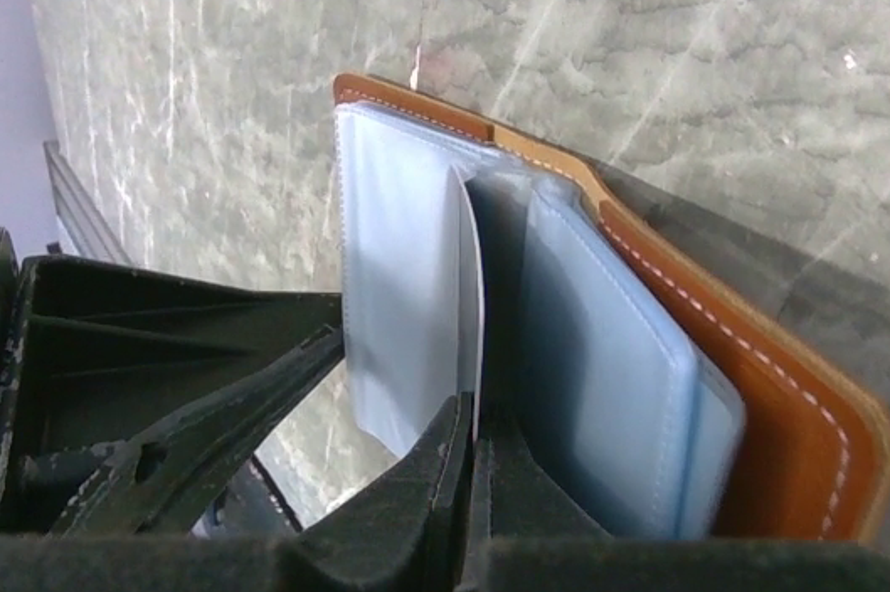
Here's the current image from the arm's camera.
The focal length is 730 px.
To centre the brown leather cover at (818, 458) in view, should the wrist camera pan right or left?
Right.
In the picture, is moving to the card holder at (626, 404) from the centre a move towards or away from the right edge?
Towards.
